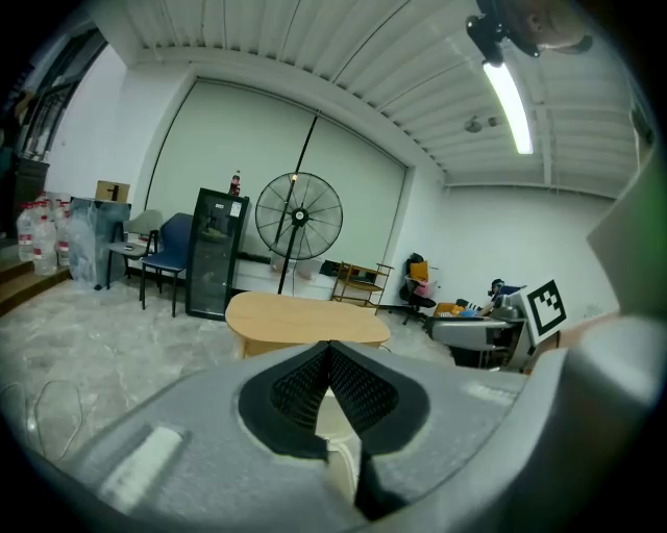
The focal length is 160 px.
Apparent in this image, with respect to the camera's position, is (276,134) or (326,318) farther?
(276,134)

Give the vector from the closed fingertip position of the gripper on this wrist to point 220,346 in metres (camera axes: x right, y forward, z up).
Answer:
(-0.793, 0.816, -0.534)

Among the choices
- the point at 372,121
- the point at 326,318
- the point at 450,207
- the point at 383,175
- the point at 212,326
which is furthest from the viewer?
the point at 450,207

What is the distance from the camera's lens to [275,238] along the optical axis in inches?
53.51

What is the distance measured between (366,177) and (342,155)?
1.612 feet

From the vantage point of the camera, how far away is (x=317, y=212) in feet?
4.508

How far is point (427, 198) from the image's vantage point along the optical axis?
2.531 metres

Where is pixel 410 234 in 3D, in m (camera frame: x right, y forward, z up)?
(1.392, 2.527, 0.523)

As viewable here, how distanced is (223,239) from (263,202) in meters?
0.459

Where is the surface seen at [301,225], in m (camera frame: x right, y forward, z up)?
(-0.254, 1.395, 0.360)

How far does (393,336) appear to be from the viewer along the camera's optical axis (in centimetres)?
182.3

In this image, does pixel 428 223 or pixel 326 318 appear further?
pixel 428 223

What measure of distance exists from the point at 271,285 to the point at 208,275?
0.765 meters

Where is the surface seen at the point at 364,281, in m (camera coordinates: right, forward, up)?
(0.573, 2.567, -0.279)

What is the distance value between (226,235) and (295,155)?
138.3cm

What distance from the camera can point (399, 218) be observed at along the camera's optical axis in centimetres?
249.1

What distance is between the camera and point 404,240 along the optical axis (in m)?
2.505

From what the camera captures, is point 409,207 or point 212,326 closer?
point 212,326

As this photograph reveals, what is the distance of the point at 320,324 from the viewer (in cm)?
84.8

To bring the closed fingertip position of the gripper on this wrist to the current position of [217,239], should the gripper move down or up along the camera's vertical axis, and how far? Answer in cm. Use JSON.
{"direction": "up", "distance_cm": 24.3}

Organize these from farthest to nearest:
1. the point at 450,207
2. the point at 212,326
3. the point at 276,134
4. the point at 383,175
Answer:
the point at 450,207
the point at 383,175
the point at 276,134
the point at 212,326

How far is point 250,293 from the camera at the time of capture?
0.952 metres

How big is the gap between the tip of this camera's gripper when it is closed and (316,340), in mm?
650

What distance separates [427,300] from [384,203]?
179.3 centimetres

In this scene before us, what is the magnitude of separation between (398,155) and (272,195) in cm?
227.0

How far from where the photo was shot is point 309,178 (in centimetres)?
127.9

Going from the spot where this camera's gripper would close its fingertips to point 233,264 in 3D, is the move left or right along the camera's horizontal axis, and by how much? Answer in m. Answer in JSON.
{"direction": "left", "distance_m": 0.763}
